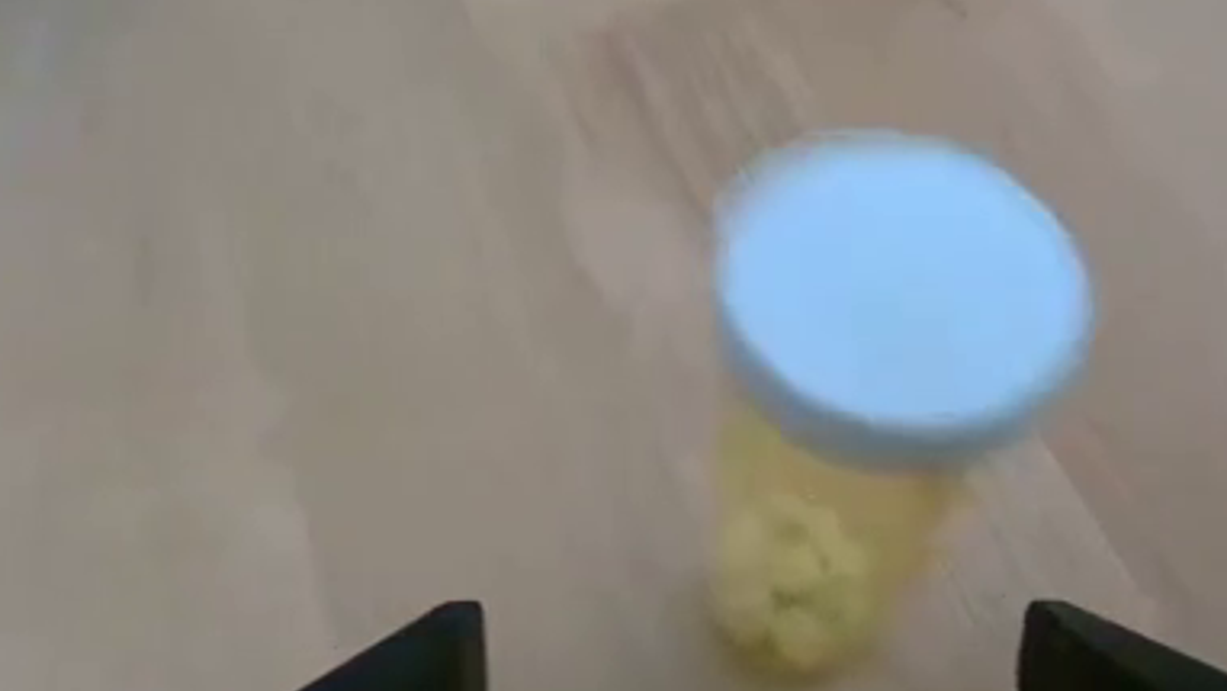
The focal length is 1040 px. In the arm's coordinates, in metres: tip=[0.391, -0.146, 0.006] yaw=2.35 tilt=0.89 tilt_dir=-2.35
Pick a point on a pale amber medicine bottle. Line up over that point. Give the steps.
Pale amber medicine bottle: at (907, 313)
Going straight down, the gripper lands at: (752, 638)
Error right in the image ~ 0.008 m
Error up in the image ~ 0.006 m
Image right, in the arm's axes = (cos(yaw), sin(yaw)) = (cos(2.35), sin(2.35)) = (-0.703, 0.711)
Image up, in the arm's axes = (-sin(yaw), cos(yaw)) = (-0.711, -0.703)
Move = error right * image right + error up * image up = 0.008 * (-0.703, 0.711) + 0.006 * (-0.711, -0.703) = (-0.010, 0.001) m
Target = tip + move = (0.391, -0.146) + (-0.010, 0.001) = (0.381, -0.145) m
Length of the move = sqrt((-0.010)**2 + 0.001**2) = 0.010 m
Already lined up (within 0.02 m)? 0.010 < 0.02, so yes
